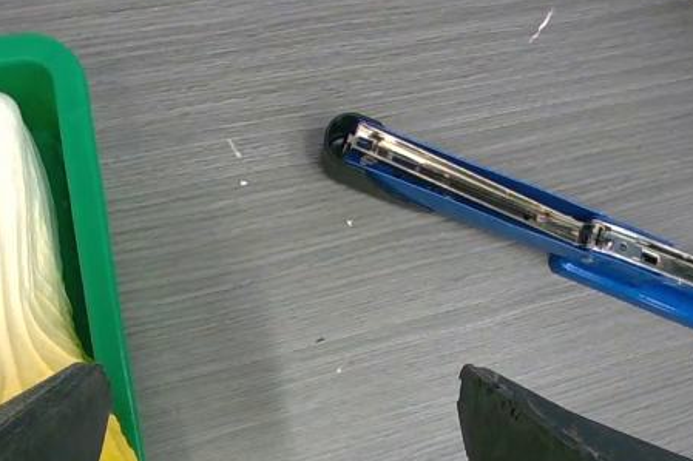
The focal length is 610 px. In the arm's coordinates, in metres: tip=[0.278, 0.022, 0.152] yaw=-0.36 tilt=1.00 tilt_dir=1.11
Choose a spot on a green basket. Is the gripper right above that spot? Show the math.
Green basket: at (27, 67)
Going straight down, the gripper lands at: (237, 377)
Error right in the picture ~ -0.085 m
Error up in the picture ~ 0.114 m
Picture right, in the arm's axes = (cos(yaw), sin(yaw)) = (cos(-0.36), sin(-0.36)) = (0.936, -0.352)
Picture up, in the arm's axes = (-sin(yaw), cos(yaw)) = (0.352, 0.936)
Move = error right * picture right + error up * picture up = -0.085 * (0.936, -0.352) + 0.114 * (0.352, 0.936) = (-0.039, 0.137) m
Goal = tip + move = (0.278, 0.022) + (-0.039, 0.137) = (0.239, 0.159) m
Length of the move = sqrt((-0.039)**2 + 0.137**2) = 0.142 m
Lined up (within 0.02 m)? 0.142 >= 0.02, so no
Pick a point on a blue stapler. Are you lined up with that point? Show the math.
Blue stapler: at (618, 259)
Going straight down, the gripper lands at: (237, 377)
Error right in the picture ~ 0.185 m
Error up in the picture ~ 0.058 m
Picture right, in the arm's axes = (cos(yaw), sin(yaw)) = (cos(-0.36), sin(-0.36)) = (0.936, -0.352)
Picture up, in the arm's axes = (-sin(yaw), cos(yaw)) = (0.352, 0.936)
Move = error right * picture right + error up * picture up = 0.185 * (0.936, -0.352) + 0.058 * (0.352, 0.936) = (0.194, -0.011) m
Goal = tip + move = (0.278, 0.022) + (0.194, -0.011) = (0.472, 0.011) m
Length of the move = sqrt(0.194**2 + (-0.011)**2) = 0.194 m
Lined up (within 0.02 m)? 0.194 >= 0.02, so no
